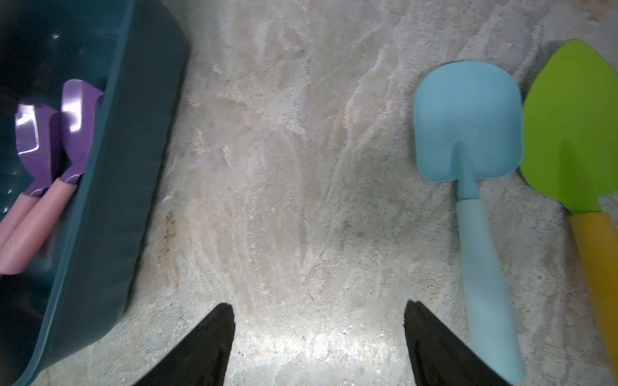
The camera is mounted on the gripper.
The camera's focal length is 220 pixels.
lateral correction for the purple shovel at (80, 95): left: 24 cm
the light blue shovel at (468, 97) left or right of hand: right
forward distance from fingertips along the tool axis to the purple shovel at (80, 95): 18 cm
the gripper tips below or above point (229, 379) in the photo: above
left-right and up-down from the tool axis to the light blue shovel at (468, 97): right: 12 cm, up: 7 cm
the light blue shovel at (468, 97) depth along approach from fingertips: 12 cm
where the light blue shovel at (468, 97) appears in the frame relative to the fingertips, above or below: above
